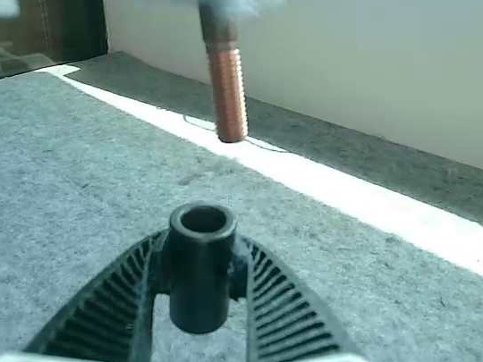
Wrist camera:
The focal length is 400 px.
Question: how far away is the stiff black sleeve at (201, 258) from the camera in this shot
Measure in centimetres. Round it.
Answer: 11 cm

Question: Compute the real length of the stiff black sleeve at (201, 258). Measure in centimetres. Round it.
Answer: 4 cm

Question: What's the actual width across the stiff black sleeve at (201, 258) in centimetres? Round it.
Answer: 2 cm

